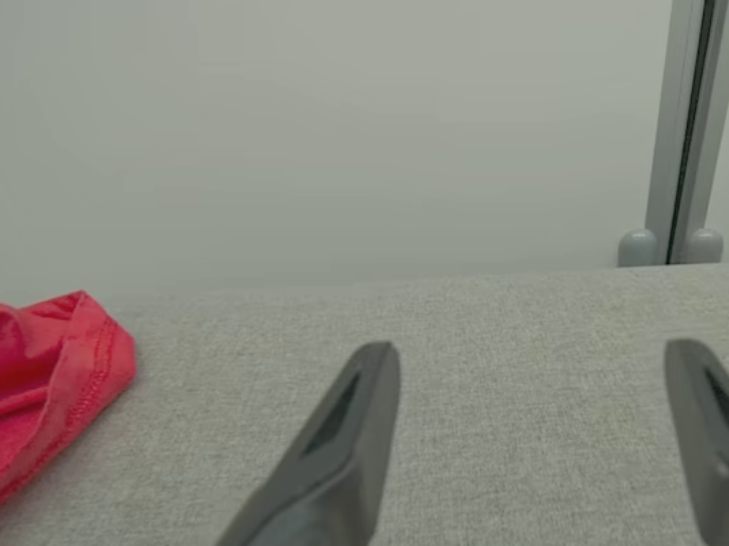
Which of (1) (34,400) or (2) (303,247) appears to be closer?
(1) (34,400)

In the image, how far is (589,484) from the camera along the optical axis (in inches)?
7.92

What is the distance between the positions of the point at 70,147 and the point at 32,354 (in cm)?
43.5

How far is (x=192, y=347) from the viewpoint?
1.049 ft

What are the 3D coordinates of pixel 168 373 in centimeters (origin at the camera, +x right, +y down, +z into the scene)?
(-7.7, 4.2, 30.2)

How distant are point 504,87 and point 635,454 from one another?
46.0cm

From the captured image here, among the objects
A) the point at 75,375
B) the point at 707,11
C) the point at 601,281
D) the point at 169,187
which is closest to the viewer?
the point at 75,375

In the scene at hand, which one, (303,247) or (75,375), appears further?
(303,247)

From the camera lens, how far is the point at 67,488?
0.799 ft

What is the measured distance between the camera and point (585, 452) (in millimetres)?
214

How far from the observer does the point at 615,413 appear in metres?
0.230

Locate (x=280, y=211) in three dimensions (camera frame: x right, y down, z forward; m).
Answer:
(-0.075, -0.058, 0.689)

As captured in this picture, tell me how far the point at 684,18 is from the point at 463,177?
0.249 metres

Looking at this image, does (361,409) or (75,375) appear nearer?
(361,409)

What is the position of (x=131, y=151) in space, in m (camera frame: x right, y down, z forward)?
(-0.200, -0.107, 0.677)

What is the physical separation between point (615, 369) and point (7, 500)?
0.214 m

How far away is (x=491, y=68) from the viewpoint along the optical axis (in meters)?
0.600

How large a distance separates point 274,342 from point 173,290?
0.449 m

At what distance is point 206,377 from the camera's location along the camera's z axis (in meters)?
0.294

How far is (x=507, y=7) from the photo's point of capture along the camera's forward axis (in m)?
0.574

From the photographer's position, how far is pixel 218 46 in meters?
0.623

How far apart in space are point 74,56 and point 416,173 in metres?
0.297

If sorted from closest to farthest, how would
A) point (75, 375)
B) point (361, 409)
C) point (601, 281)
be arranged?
point (361, 409), point (75, 375), point (601, 281)
